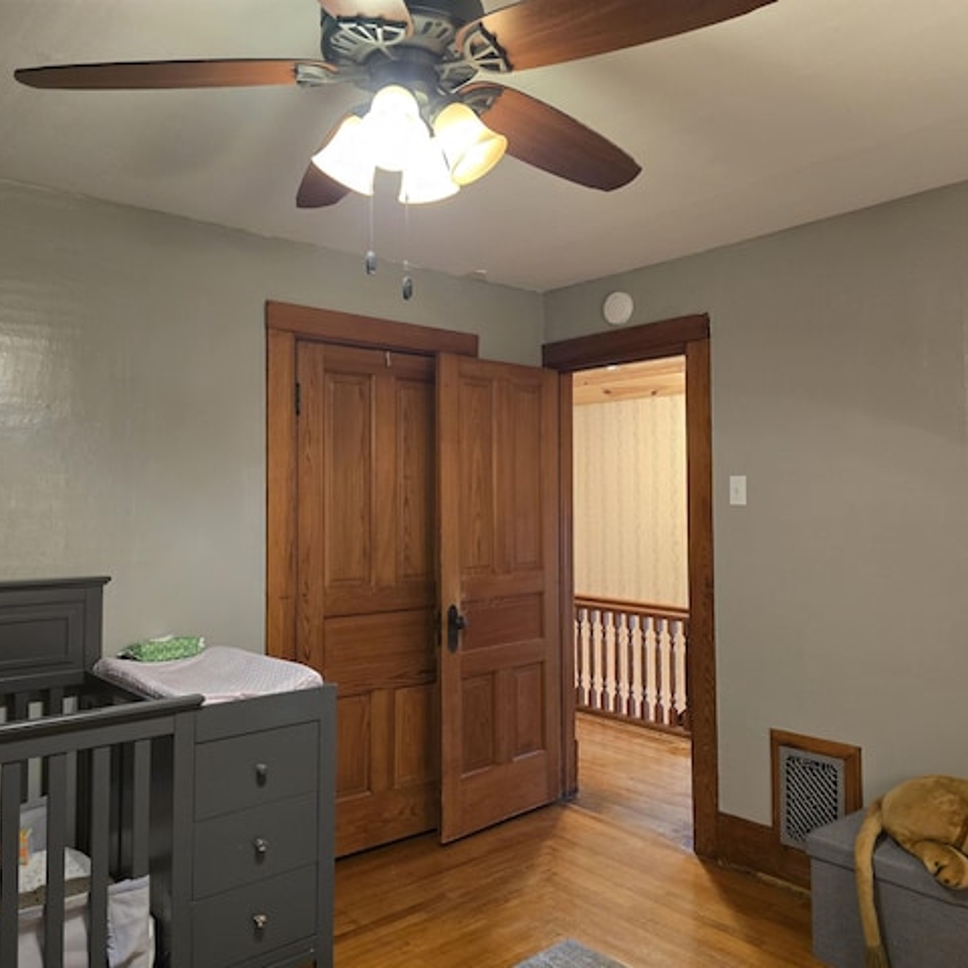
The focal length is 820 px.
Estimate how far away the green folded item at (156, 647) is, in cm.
252.9
